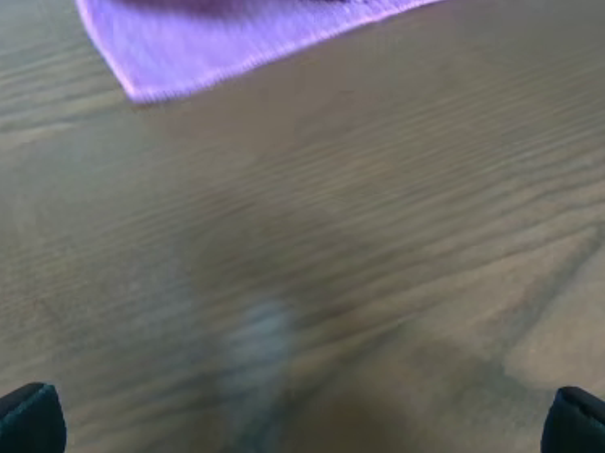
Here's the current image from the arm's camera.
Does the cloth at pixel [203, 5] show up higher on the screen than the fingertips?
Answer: Yes.
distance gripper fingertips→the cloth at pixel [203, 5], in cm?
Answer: 30.8 cm from the fingertips.
